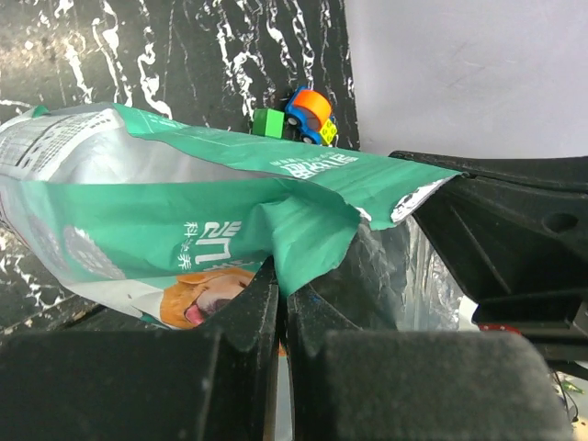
Where along the depth axis is the bag at (184, 202), counting from the camera, in cm?
=> ~14.9 centimeters
The surface at (469, 254) or the surface at (586, 278): which one is nearer the camera?
=> the surface at (586, 278)
Quick one: depth of the surface at (480, 286), in cm?
=> ~17.1 centimeters
So which is further, the surface at (558, 20) or the surface at (231, 252)?
=> the surface at (558, 20)
is the surface at (459, 21) further away than 30 centimeters from cam
True or false?
=> true
What depth would a depth sensor at the camera report for the surface at (292, 52), in cm?
=> ~57.0 centimeters
